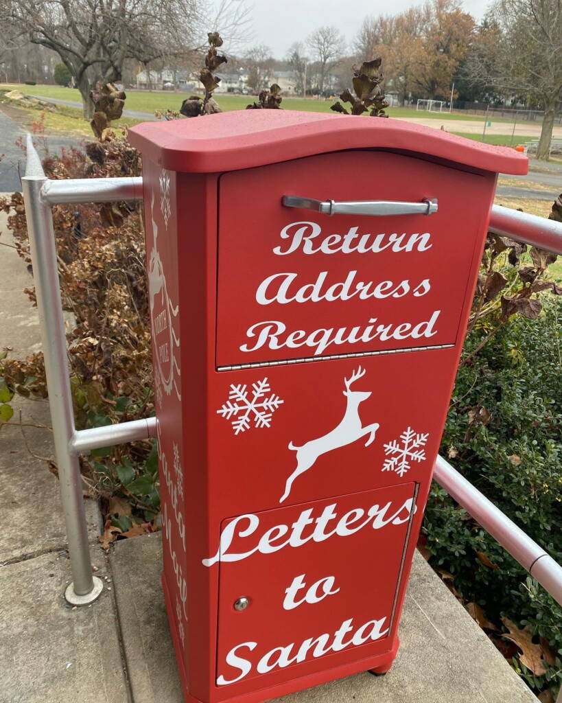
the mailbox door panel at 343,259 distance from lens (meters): 1.052
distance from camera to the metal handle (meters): 0.997
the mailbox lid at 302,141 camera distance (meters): 0.954
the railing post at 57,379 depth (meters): 1.359
